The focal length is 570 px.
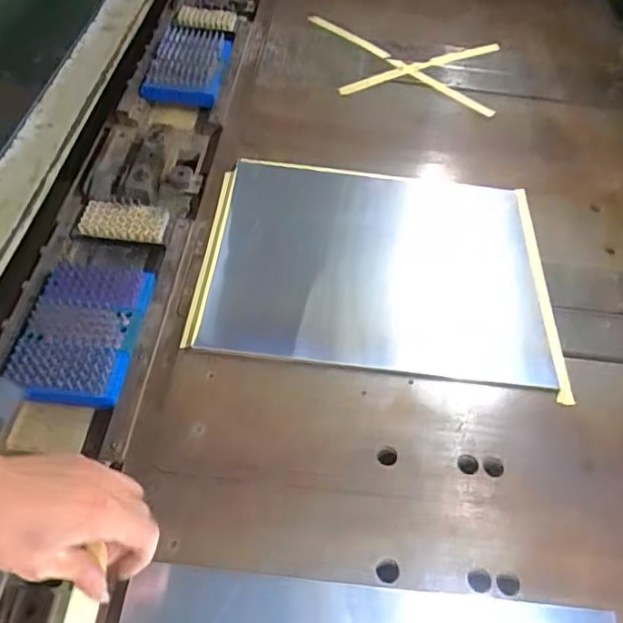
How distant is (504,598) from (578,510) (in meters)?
0.117

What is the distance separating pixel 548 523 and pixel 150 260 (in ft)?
1.782

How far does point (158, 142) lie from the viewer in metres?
0.847

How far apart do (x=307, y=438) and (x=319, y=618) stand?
0.533 feet

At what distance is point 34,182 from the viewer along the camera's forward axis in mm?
697

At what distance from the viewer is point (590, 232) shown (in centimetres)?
80.3

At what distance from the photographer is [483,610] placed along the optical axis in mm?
477

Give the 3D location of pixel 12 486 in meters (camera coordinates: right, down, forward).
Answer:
(-0.192, 0.112, 0.367)

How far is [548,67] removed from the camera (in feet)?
3.795

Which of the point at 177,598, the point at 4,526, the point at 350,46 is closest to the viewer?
the point at 4,526

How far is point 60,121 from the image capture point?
76.4 centimetres

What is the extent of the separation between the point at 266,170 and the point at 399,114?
0.238 m

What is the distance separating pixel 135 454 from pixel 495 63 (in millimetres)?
958

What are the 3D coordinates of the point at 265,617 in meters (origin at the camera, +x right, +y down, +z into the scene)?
(-0.037, 0.244, 0.457)

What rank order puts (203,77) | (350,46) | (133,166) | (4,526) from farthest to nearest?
(350,46) → (203,77) → (133,166) → (4,526)

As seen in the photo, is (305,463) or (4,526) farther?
(305,463)

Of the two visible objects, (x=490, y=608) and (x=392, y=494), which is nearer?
(x=490, y=608)

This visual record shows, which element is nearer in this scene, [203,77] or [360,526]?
[360,526]

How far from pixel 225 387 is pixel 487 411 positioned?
275 millimetres

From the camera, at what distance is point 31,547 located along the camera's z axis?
0.366 m

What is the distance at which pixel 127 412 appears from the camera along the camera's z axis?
0.564 m

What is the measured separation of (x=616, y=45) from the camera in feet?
3.639

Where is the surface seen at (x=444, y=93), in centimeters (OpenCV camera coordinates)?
(22.7, -37.2, 97.3)
